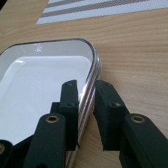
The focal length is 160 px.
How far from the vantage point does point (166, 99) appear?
0.125 m

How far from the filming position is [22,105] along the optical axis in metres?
0.183

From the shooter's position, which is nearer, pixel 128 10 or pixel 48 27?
pixel 128 10

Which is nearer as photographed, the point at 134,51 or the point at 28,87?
the point at 134,51

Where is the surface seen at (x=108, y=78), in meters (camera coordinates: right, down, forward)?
(0.023, -0.005, 0.156)

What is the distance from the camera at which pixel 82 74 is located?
167 millimetres

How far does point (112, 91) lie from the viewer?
8.5 cm

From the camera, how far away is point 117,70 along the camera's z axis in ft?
0.510

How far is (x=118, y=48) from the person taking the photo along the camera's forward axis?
167 millimetres

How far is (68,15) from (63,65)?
0.318 feet

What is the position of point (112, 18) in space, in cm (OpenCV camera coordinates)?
(3.3, -7.7, 19.2)

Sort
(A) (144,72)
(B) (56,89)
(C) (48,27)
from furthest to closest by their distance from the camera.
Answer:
(C) (48,27) → (B) (56,89) → (A) (144,72)

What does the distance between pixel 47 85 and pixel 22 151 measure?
12.5 cm

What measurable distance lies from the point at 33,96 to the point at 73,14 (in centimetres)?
13.2

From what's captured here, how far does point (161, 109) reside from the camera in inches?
4.85

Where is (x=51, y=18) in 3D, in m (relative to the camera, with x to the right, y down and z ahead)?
(-0.052, -0.104, 0.254)

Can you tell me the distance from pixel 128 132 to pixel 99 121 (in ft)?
0.072

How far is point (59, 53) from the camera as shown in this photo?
0.618ft

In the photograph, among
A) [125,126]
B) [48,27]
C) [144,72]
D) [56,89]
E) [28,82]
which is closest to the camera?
[125,126]

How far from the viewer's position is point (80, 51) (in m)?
0.171

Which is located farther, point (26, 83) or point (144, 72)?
point (26, 83)

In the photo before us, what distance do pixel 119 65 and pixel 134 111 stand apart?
0.157 feet
